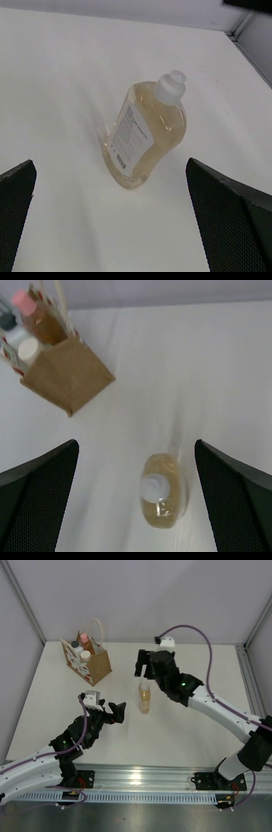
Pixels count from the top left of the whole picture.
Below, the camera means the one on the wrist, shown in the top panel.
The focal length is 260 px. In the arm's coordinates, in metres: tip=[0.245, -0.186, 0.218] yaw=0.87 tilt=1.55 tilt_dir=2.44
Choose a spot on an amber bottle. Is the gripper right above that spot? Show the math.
Amber bottle: pixel (147, 133)
Where the gripper would land: (63, 254)
Error right in the image ≈ 0.067 m
Error up in the image ≈ 0.104 m
Image right, in the arm's axes = (cos(yaw), sin(yaw)) = (cos(0.87), sin(0.87)) = (0.645, 0.764)
Image up, in the arm's axes = (-sin(yaw), cos(yaw)) = (-0.764, 0.645)
Move = error right × image right + error up × image up = 0.067 × (0.645, 0.764) + 0.104 × (-0.764, 0.645) = (-0.036, 0.118) m
Target = tip + move = (0.245, -0.186) + (-0.036, 0.118) = (0.209, -0.068) m
Length of the move = √((-0.036)² + 0.118²) = 0.123 m
Lined up (within 0.02 m)? 0.123 ≥ 0.02, so no
